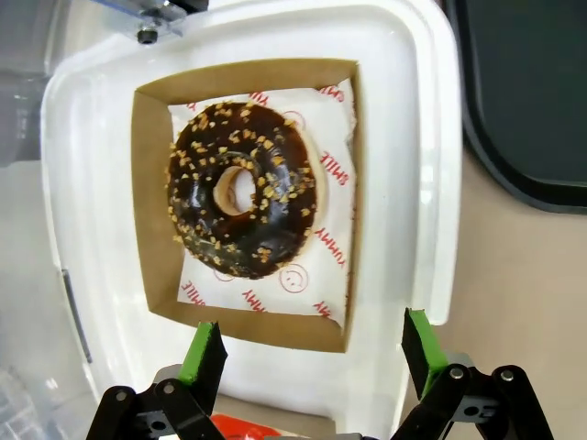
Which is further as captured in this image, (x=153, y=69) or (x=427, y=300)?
(x=153, y=69)

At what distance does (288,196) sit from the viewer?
0.488 feet

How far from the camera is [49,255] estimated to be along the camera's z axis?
0.239 m

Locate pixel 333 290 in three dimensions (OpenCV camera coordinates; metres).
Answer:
(0.023, 0.037, 0.188)

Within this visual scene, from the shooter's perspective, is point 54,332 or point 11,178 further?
point 54,332

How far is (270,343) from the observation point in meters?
0.176

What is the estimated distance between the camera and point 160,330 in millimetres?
246

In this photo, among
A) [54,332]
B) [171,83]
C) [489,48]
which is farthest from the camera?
[54,332]

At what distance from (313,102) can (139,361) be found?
0.262m

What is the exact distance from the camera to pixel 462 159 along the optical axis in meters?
0.158

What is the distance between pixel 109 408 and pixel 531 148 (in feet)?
0.714

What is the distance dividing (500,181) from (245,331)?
16.2 centimetres

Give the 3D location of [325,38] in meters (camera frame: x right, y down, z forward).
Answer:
(0.017, -0.100, 0.160)

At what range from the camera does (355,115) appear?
0.151 meters

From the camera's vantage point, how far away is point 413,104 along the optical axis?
0.149 meters

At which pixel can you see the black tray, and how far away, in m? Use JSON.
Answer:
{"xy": [533, 93], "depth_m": 0.137}

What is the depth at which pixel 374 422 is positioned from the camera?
0.194 metres

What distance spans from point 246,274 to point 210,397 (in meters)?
0.072
